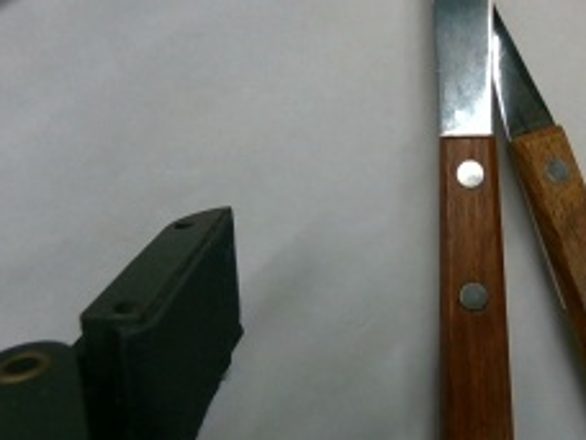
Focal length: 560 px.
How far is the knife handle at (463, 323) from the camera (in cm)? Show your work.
True size ≈ 1.4 cm
Endpoints: (440, 324), (504, 323)
Apparent size = √((504 − 440)² + (324 − 323)²) = 64 px
Depth = focal length × true size ÷ apparent size = 560 × 1.4 ÷ 64 = 12.2 cm
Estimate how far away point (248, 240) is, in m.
0.13
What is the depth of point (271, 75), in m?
0.14
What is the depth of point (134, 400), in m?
0.07
